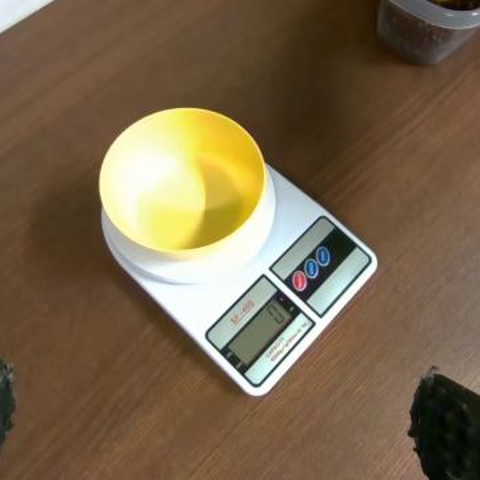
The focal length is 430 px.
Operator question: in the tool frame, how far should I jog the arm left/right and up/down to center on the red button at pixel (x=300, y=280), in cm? 6.5cm right / 10.8cm down
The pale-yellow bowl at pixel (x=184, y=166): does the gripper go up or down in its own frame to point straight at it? down
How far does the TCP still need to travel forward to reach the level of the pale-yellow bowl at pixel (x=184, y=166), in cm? 28.1cm
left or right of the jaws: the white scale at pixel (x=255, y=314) right
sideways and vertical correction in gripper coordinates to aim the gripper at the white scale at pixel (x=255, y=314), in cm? 2.8cm right / 12.5cm down
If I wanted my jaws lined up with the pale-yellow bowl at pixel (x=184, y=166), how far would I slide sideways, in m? 0.029m left
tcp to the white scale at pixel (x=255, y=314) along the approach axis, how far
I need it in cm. 20.4cm
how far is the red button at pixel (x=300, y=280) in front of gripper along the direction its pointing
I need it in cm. 22.5cm
